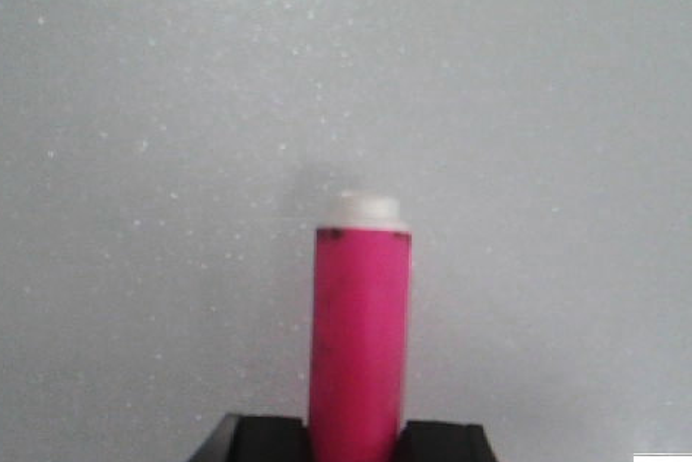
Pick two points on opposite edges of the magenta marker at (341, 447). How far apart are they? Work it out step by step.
Real span ≈ 1.2 cm
Opposite edges: (313, 446), (393, 449)
Span in pixels = √((393 − 313)² + (449 − 446)²) = 80 px
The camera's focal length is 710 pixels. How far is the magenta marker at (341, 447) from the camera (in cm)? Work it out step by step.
Depth = focal length × real span / span in pixels = 710 × 1.2 / 80 = 10.7 cm
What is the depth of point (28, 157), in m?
0.149
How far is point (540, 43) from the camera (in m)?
0.148
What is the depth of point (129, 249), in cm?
15.1
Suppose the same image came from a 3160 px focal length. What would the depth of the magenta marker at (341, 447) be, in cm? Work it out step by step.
Depth = focal length × real span / span in pixels = 3160 × 1.2 / 80 = 47.4 cm
